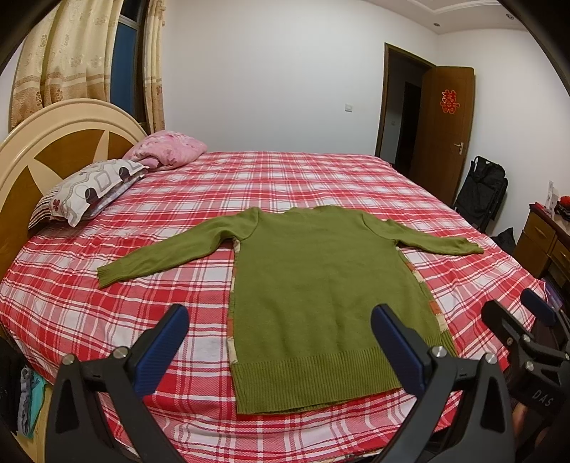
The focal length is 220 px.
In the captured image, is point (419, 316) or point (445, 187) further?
point (445, 187)

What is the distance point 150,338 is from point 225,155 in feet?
4.81

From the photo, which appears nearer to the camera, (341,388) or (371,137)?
(341,388)

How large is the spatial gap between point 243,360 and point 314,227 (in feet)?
1.33

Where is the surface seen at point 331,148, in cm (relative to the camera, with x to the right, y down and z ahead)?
(62.1, -110.0, 233.2)

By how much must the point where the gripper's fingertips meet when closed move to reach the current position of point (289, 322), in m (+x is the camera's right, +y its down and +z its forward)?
(0.017, 0.096, 0.210)

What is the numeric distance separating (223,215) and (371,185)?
2.459 ft

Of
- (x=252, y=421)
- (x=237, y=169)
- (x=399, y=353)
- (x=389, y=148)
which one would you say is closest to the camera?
(x=399, y=353)

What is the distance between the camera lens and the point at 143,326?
0.31 metres

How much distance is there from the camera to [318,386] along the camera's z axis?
25.9cm

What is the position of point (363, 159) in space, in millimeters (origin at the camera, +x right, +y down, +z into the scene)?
(662, -654, 1532)

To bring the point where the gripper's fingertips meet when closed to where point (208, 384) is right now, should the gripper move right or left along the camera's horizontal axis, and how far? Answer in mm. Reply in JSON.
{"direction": "left", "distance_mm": 99}

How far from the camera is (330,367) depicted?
0.920 ft

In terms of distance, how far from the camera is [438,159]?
2124 millimetres

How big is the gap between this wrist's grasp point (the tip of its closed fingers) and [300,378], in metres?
0.21

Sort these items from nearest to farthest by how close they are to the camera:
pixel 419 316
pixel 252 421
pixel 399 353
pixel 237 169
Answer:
pixel 399 353 → pixel 252 421 → pixel 419 316 → pixel 237 169

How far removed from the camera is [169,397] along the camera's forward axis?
22.3cm

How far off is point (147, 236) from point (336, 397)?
567 mm

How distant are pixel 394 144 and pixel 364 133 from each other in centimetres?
212.3

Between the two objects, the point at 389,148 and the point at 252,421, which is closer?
the point at 252,421

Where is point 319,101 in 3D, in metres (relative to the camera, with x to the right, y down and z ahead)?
(0.451, -1.550, 2.013)

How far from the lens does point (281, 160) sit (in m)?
1.28

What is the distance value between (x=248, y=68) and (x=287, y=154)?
121.4 centimetres

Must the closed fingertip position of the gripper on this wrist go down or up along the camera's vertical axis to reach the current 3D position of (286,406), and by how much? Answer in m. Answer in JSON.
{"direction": "down", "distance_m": 0.190}

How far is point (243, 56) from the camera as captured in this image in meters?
1.59

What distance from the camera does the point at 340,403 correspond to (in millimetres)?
245

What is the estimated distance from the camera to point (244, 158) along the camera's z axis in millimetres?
1313
